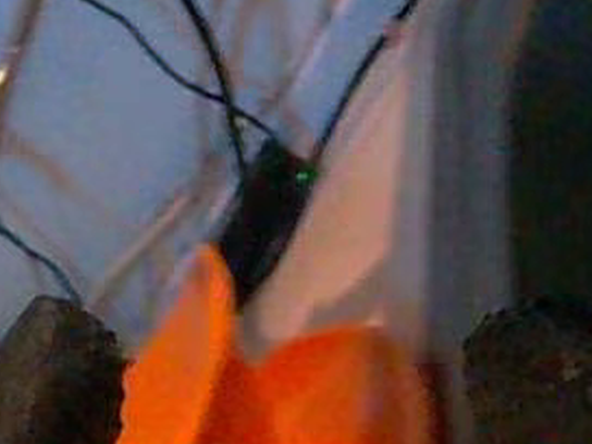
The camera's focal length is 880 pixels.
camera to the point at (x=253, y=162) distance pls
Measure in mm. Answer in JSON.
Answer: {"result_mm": 546}
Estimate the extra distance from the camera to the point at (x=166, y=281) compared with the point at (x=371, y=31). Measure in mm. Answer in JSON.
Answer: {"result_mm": 159}
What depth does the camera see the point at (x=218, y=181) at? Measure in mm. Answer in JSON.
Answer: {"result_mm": 583}
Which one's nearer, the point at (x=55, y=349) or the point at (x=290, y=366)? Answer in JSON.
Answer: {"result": "point at (x=55, y=349)"}
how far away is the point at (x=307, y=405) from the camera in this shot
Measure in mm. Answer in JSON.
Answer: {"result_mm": 315}
